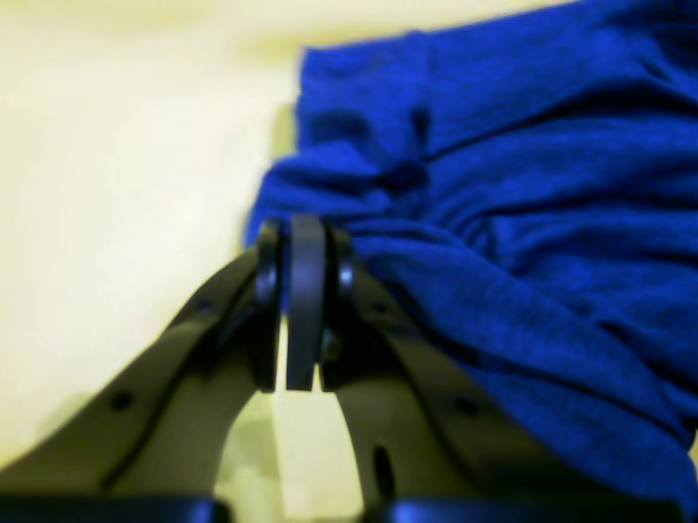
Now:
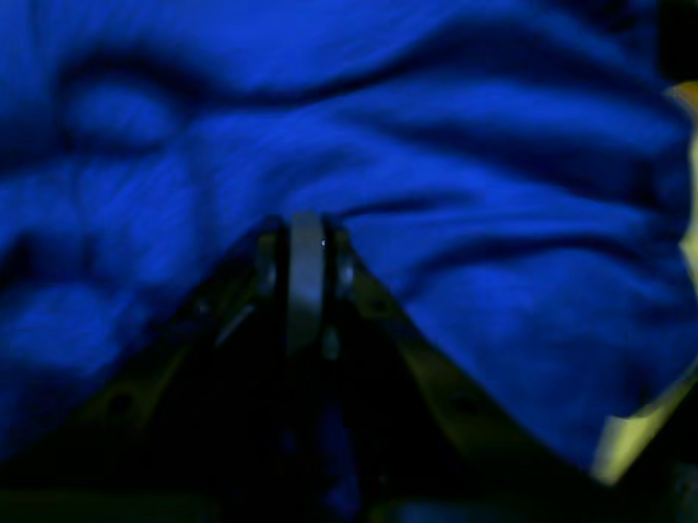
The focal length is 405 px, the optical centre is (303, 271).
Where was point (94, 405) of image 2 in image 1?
on the gripper
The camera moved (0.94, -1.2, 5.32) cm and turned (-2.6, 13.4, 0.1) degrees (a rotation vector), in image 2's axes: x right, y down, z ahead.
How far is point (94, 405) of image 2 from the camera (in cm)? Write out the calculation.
In image 1: it moves with the camera, so can't triangulate
Depth ≈ 6.0 cm
